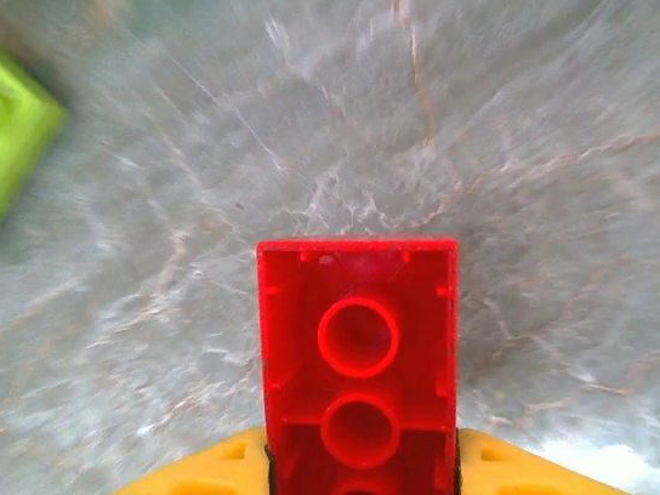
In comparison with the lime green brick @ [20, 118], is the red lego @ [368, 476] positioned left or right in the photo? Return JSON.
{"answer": "right"}
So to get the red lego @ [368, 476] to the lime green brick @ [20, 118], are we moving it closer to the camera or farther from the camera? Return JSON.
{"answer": "farther"}
